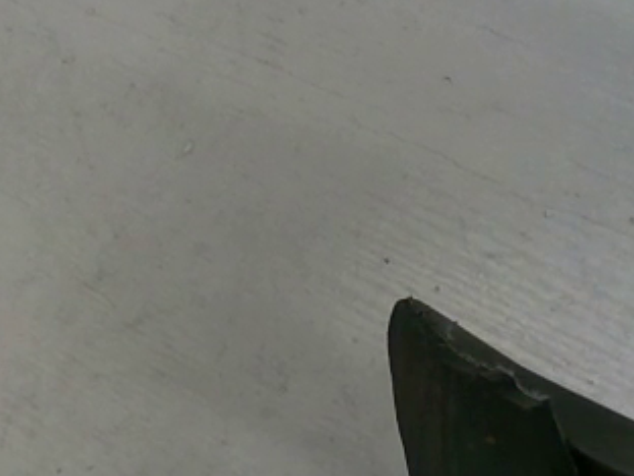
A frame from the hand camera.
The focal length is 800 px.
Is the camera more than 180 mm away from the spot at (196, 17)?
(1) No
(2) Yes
2
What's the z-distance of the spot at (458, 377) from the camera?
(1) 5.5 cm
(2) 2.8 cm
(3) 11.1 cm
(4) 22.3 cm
3
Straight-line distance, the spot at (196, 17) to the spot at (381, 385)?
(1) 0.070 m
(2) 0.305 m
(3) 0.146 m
3
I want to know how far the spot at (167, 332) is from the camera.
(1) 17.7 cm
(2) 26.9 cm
2
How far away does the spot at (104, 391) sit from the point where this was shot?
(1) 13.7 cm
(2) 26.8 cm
2
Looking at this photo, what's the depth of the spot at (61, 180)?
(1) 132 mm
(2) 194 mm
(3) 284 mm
3
